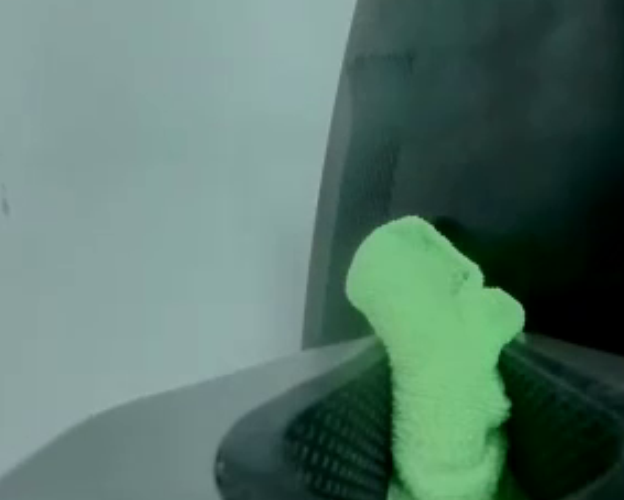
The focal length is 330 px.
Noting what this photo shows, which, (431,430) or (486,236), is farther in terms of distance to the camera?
(486,236)

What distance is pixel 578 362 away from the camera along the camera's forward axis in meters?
0.07

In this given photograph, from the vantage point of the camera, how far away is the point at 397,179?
175mm

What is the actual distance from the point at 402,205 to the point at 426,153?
3.2cm

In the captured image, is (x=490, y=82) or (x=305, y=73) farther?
(x=305, y=73)

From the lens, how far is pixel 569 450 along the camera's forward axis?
2.54 inches

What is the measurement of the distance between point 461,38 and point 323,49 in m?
0.35

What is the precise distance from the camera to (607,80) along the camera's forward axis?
0.08 metres

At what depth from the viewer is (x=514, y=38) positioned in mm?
105

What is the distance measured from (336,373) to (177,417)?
0.128 ft

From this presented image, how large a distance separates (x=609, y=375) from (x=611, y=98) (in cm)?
9.6

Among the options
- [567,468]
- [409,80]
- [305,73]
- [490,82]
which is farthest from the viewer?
[305,73]

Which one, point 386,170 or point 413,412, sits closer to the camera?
point 413,412

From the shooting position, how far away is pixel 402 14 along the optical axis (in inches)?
6.34

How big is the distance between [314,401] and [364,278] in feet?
0.15

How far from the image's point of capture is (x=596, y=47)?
0.251 feet

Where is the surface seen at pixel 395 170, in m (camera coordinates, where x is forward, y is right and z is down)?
(0.175, 0.044, -0.043)

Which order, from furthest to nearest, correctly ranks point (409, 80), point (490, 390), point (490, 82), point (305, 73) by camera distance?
point (305, 73), point (409, 80), point (490, 82), point (490, 390)

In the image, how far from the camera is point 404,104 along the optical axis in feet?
0.54

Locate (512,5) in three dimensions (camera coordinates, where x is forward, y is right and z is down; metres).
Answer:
(0.103, 0.083, -0.109)

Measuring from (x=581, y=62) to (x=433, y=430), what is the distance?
143 millimetres

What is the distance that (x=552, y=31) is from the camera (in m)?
0.09

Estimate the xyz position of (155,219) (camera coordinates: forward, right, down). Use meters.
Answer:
(0.389, -0.176, -0.029)
